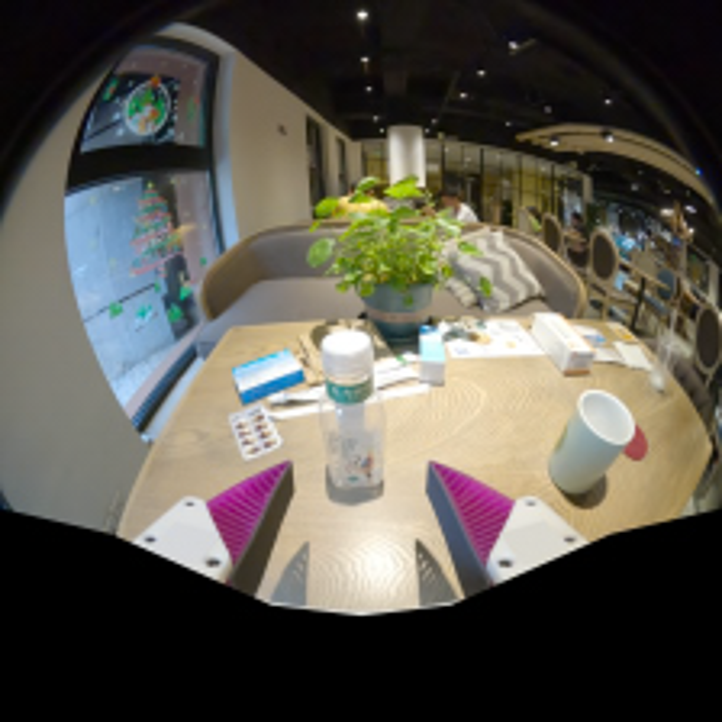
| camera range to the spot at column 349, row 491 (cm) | 27.4 |
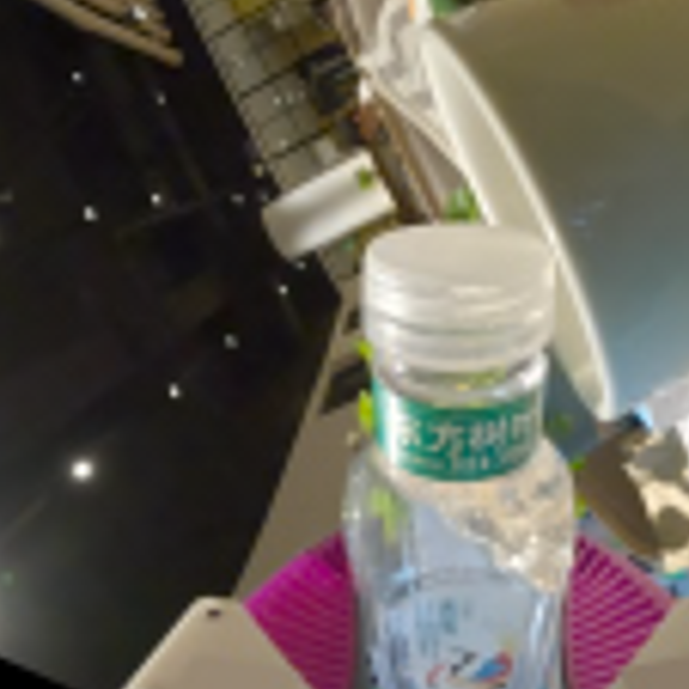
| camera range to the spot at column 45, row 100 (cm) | 334.4 |
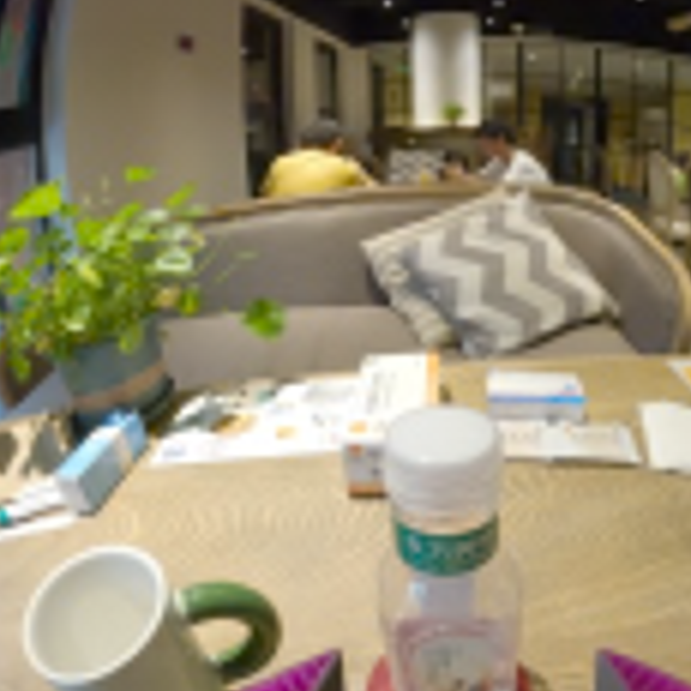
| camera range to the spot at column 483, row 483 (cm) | 15.7 |
